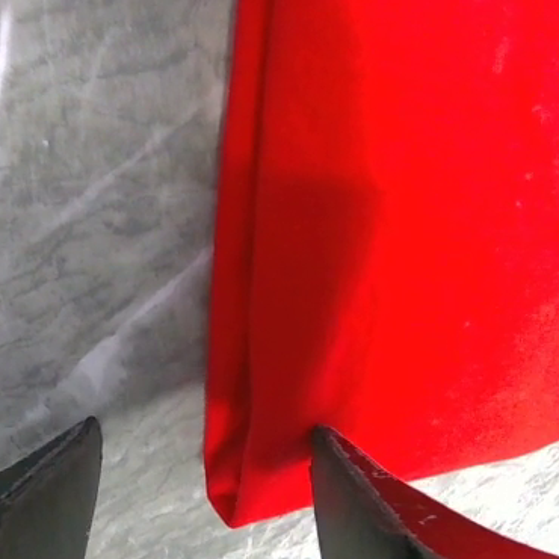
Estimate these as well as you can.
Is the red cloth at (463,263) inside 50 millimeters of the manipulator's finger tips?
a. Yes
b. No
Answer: b
